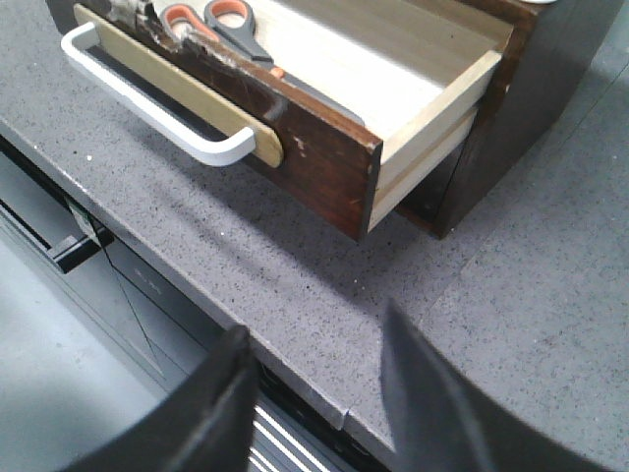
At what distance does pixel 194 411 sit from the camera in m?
0.076

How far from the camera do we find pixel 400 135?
0.837 feet

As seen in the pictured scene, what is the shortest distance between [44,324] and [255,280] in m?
1.096

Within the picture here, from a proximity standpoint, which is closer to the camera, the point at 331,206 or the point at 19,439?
the point at 331,206

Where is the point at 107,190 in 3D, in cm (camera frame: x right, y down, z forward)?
(-18.5, -3.1, 44.2)

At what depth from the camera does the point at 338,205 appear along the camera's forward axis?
274 millimetres

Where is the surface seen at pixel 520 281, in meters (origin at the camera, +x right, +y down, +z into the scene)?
(0.173, 0.047, 0.405)

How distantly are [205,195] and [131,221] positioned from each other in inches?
2.70

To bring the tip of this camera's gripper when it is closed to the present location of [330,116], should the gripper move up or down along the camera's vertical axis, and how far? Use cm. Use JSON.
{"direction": "up", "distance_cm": 8.5}

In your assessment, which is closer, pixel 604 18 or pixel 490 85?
pixel 490 85

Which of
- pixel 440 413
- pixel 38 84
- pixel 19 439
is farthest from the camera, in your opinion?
pixel 19 439

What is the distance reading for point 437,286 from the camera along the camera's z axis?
0.397 m

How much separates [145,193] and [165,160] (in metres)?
0.043

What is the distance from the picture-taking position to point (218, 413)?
78 mm

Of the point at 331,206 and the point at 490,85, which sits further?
the point at 490,85

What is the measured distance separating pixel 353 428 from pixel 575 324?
19.2cm

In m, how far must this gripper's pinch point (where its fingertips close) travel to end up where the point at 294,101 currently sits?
0.160

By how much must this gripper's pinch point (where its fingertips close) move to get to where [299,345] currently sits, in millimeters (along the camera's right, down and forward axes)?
(-12, 58, 245)

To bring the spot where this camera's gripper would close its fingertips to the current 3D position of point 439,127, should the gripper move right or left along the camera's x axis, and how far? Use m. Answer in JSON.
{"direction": "right", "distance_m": 0.071}

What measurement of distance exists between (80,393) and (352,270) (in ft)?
3.330

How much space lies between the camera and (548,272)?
0.412 m

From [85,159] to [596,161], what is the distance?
510 millimetres

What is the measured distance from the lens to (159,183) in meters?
0.451

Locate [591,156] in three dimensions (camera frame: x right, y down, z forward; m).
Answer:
(0.291, -0.071, 0.508)

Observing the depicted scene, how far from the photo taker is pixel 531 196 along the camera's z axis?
0.467 m

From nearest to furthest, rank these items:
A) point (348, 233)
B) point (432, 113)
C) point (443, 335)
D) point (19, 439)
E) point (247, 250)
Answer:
point (432, 113)
point (348, 233)
point (443, 335)
point (247, 250)
point (19, 439)

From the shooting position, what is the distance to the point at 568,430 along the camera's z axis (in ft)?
1.092
